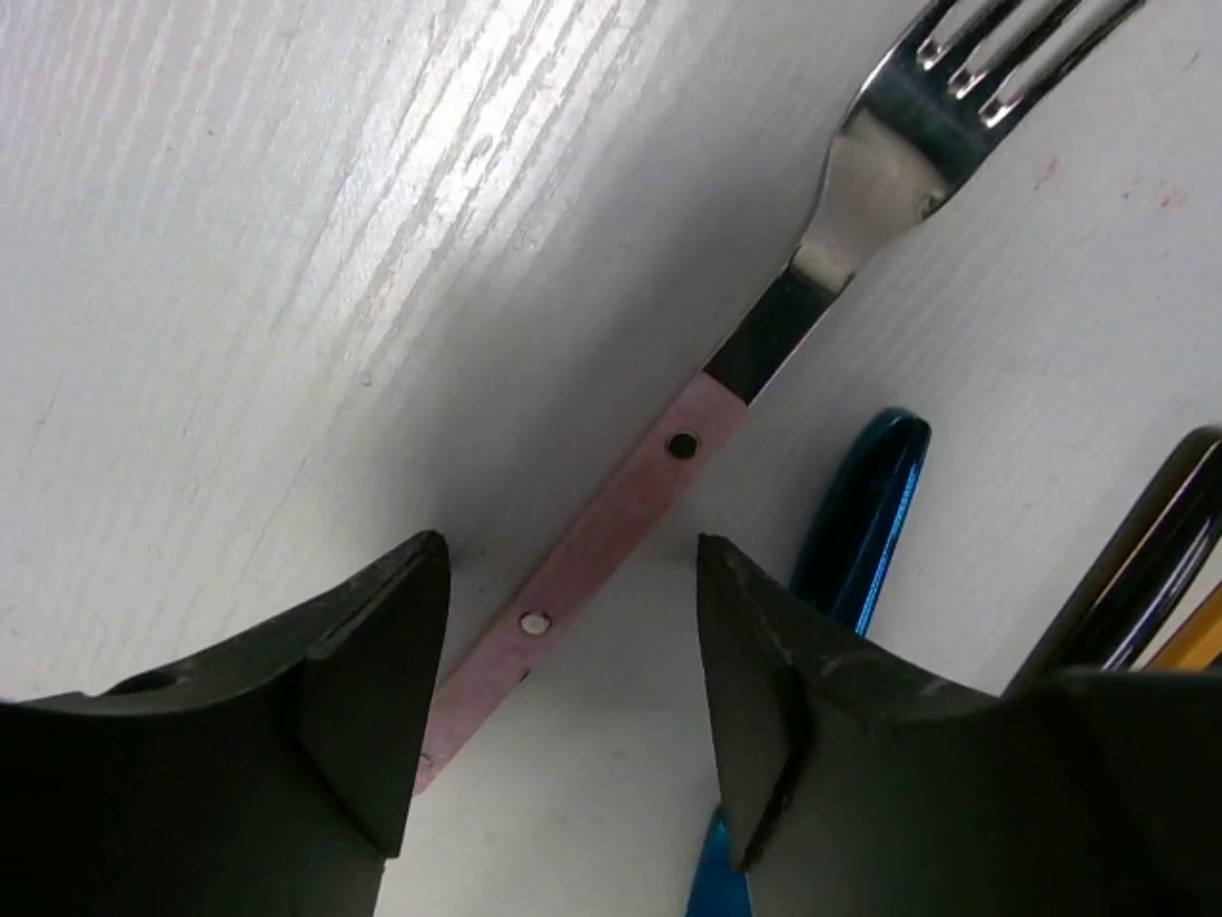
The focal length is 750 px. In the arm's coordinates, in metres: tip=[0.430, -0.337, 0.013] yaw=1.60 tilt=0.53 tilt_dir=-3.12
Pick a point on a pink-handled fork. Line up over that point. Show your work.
Pink-handled fork: at (736, 363)
Where the gripper would land: (569, 550)
Gap right in the picture ≈ 0.030 m
Gap up in the picture ≈ 0.038 m
Picture right, in the arm's axes = (cos(yaw), sin(yaw)) = (cos(1.60), sin(1.60)) = (-0.029, 1.000)
Picture up, in the arm's axes = (-sin(yaw), cos(yaw)) = (-1.000, -0.029)
Move = gap right × picture right + gap up × picture up = 0.030 × (-0.029, 1.000) + 0.038 × (-1.000, -0.029) = (-0.039, 0.029) m
New position = tip + move = (0.430, -0.337) + (-0.039, 0.029) = (0.391, -0.308) m
Length of the move = √((-0.039)² + 0.029²) = 0.049 m
Lined up before moving (within 0.02 m)? 0.049 ≥ 0.02, so no
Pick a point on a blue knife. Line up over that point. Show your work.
Blue knife: at (850, 516)
Where the gripper would land: (569, 550)
Gap right in the picture ≈ 0.053 m
Gap up in the picture ≈ 0.008 m
Picture right, in the arm's axes = (cos(yaw), sin(yaw)) = (cos(1.60), sin(1.60)) = (-0.029, 1.000)
Picture up, in the arm's axes = (-sin(yaw), cos(yaw)) = (-1.000, -0.029)
Move = gap right × picture right + gap up × picture up = 0.053 × (-0.029, 1.000) + 0.008 × (-1.000, -0.029) = (-0.010, 0.053) m
New position = tip + move = (0.430, -0.337) + (-0.010, 0.053) = (0.420, -0.284) m
Length of the move = √((-0.010)² + 0.053²) = 0.054 m
Lined up before moving (within 0.02 m)? 0.054 ≥ 0.02, so no
